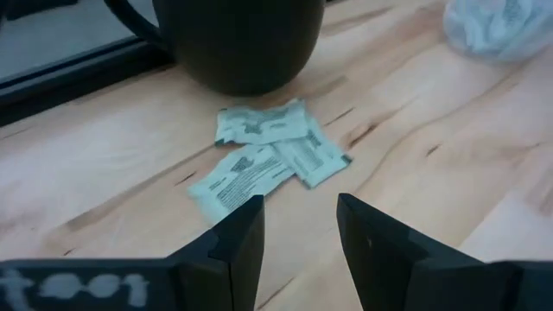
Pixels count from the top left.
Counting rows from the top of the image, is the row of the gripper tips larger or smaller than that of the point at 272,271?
Smaller

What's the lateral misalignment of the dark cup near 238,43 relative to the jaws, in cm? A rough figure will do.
Left: 3 cm

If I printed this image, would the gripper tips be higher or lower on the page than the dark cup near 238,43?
Lower

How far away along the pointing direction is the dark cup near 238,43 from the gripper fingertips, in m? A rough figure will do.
Roughly 0.06 m

